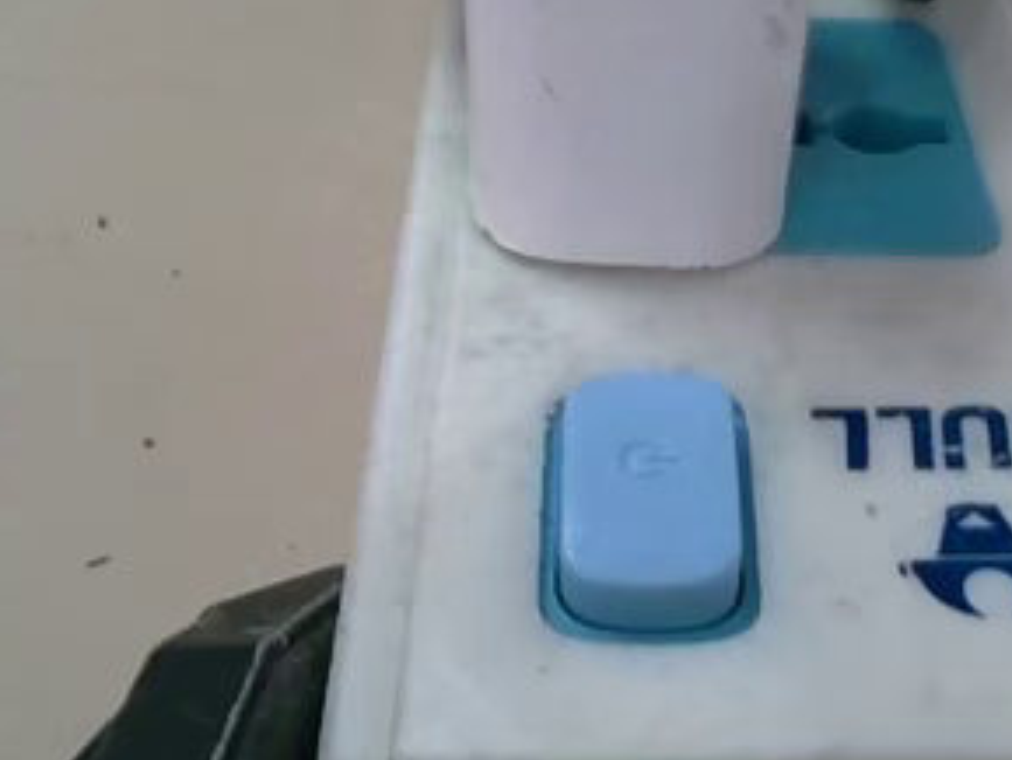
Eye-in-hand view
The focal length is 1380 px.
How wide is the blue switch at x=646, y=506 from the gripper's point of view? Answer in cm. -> My estimate is 1.2 cm.
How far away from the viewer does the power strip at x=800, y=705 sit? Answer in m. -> It's 0.075 m away.
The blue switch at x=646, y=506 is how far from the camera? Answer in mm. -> Depth: 80 mm.
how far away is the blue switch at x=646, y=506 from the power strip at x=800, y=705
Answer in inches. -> 0.6 in or so.
